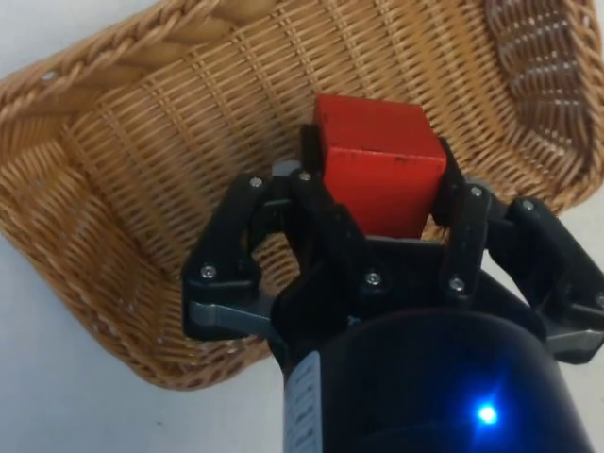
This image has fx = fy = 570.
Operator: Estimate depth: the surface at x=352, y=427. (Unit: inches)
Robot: 4.1 in
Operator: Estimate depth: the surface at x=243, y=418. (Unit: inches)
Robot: 16.7 in
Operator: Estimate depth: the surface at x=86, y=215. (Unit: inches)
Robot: 12.5 in
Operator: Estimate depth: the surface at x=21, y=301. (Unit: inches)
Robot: 14.1 in
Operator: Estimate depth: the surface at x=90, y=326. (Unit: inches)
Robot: 12.2 in
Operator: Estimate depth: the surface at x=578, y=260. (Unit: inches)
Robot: 6.5 in
